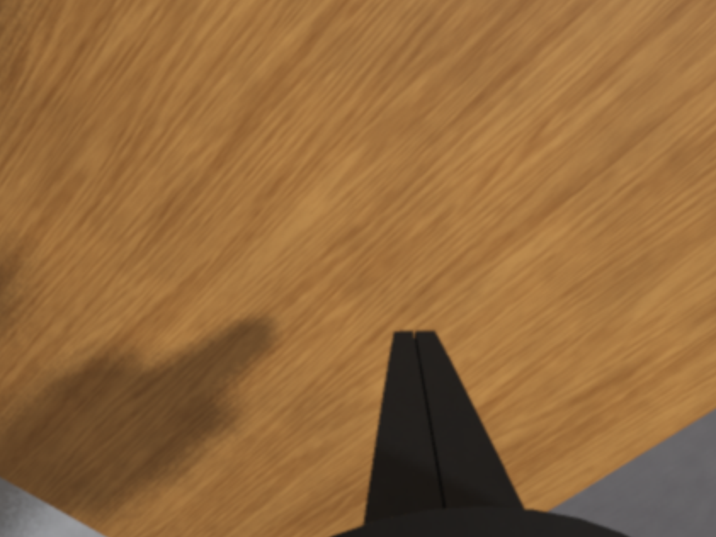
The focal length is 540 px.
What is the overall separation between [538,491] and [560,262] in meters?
0.158

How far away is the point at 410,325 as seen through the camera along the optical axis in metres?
0.283

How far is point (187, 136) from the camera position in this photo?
0.241m

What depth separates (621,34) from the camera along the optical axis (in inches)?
8.62

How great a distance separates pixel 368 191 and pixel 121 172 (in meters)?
0.114

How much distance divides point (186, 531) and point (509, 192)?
297 mm

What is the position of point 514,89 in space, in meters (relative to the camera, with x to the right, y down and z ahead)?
(0.067, -0.076, 0.229)

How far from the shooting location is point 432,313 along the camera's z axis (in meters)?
0.280

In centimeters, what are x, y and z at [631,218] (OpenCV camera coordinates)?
(12.9, -2.4, 25.4)

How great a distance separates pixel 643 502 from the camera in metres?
1.538

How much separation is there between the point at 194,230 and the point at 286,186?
0.167ft

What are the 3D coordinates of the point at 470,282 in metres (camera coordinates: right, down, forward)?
(0.056, 0.007, 0.271)

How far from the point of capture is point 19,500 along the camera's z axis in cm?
43.6

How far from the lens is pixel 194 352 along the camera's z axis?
0.964ft

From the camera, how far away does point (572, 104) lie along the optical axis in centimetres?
23.2

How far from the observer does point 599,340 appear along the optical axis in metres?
0.285

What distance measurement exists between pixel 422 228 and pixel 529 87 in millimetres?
78
